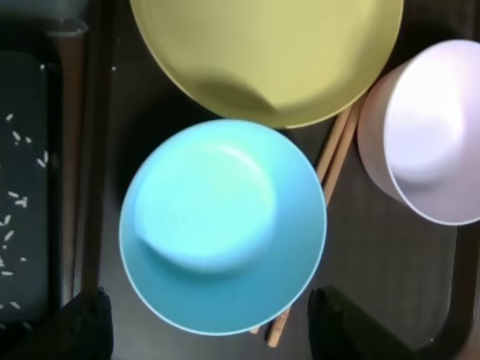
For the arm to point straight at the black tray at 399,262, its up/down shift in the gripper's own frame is 14 cm down.
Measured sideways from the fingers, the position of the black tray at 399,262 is 15 cm right.
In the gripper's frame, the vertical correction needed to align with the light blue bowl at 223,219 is 9 cm down.
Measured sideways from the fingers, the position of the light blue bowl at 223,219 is 1 cm right.
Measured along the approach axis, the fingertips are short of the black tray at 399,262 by 19 cm.
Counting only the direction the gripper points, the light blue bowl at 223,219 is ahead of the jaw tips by 17 cm.
